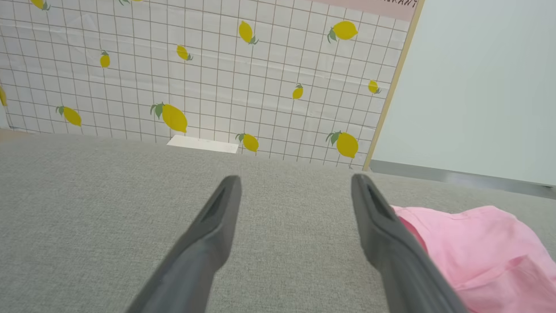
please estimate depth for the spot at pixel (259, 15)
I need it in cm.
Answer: 78 cm
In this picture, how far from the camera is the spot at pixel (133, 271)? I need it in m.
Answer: 0.22 m
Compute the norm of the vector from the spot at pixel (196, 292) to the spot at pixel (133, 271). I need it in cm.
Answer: 19 cm
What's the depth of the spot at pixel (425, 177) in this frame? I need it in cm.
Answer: 119 cm
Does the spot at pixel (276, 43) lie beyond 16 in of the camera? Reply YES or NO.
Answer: YES
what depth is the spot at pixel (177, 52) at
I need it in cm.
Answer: 83 cm
